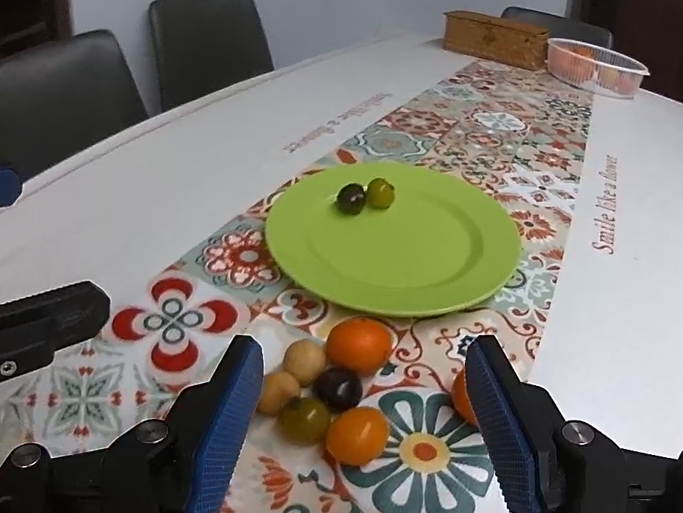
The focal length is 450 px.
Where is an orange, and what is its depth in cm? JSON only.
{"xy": [359, 345], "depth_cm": 26.6}
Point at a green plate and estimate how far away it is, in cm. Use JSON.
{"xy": [429, 255], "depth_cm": 38.3}
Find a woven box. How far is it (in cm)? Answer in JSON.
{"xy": [498, 40], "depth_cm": 101.2}
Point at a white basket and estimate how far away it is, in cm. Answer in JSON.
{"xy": [587, 66], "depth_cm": 87.2}
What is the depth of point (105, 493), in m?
0.056
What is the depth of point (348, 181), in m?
0.459
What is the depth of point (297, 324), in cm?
31.7
